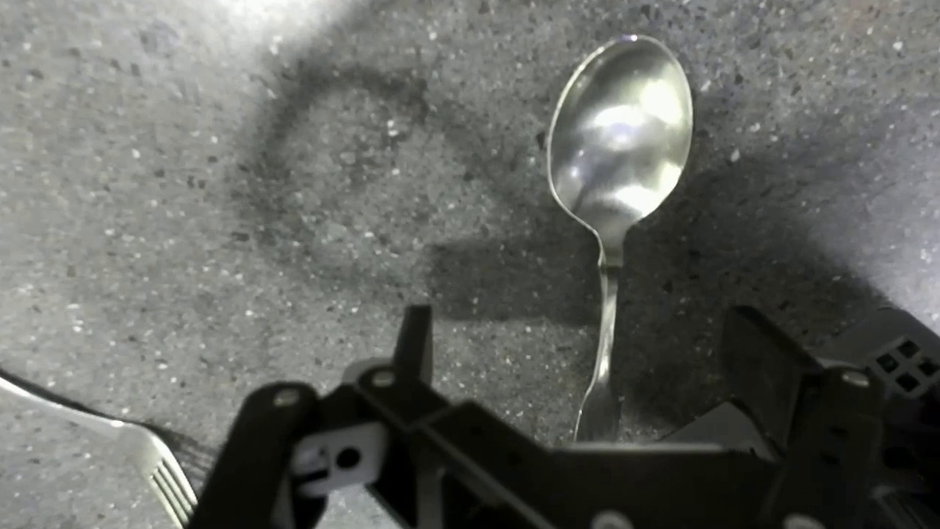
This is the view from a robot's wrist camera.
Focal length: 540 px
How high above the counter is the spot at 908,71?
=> Approx. 0.0 cm.
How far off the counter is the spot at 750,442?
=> Approx. 2.2 cm.
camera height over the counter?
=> Approx. 15.6 cm.
